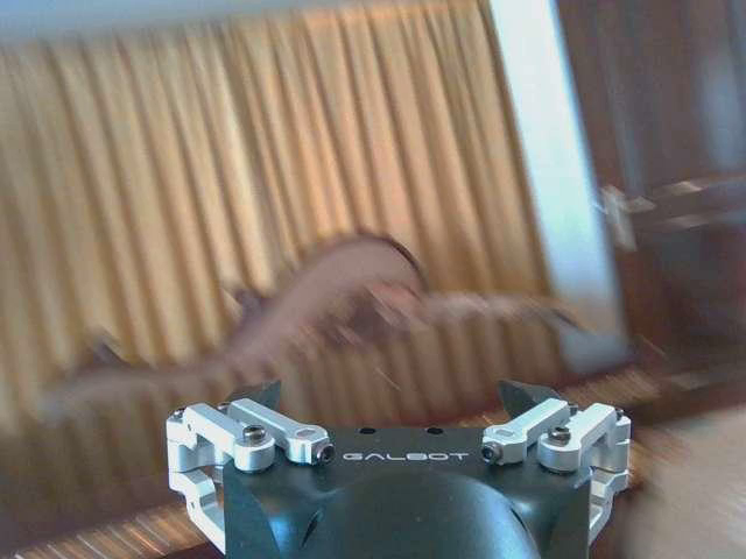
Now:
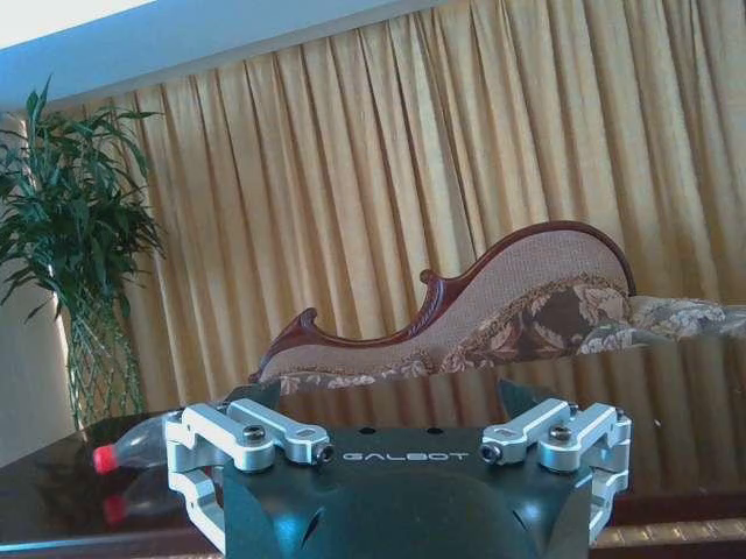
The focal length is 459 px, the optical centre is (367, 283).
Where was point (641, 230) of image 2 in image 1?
[432, 241]
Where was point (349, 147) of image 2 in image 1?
[148, 157]
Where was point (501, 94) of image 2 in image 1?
[305, 114]
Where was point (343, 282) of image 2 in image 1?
[147, 303]
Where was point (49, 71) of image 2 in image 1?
out of view
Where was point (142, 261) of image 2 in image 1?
out of view
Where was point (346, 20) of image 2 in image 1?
[138, 22]
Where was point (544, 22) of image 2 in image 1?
[341, 52]
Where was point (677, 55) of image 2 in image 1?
[449, 94]
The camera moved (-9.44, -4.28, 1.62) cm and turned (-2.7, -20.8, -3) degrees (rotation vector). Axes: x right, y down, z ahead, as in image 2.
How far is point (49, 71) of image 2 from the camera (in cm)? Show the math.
Same point in image 1: out of view, so can't triangulate
Depth by eye ≈ 222.9 cm
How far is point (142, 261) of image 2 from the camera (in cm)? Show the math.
Same point in image 1: out of view, so can't triangulate
Depth by eye ≈ 277.7 cm
